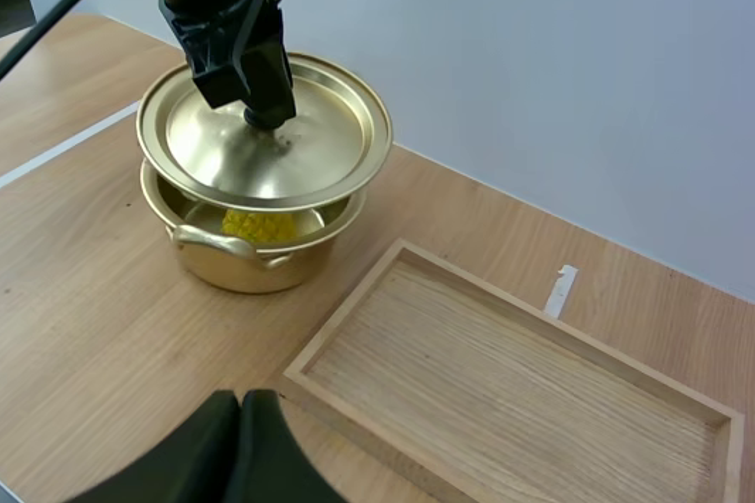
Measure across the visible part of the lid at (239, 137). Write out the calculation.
Actual size ≈ 16.9 cm
Endpoints: (144, 149), (388, 120)
Size in the image = √((388 - 144)² + (149 - 120)²) = 246 px
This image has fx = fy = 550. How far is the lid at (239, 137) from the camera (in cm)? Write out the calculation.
Depth = focal length × actual size / size in the image = 550 × 16.9 / 246 = 37.8 cm
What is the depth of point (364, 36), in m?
0.521
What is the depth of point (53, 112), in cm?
56.0
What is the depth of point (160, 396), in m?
0.356
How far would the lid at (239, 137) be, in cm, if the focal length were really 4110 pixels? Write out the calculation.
Depth = focal length × actual size / size in the image = 4110 × 16.9 / 246 = 282.4 cm
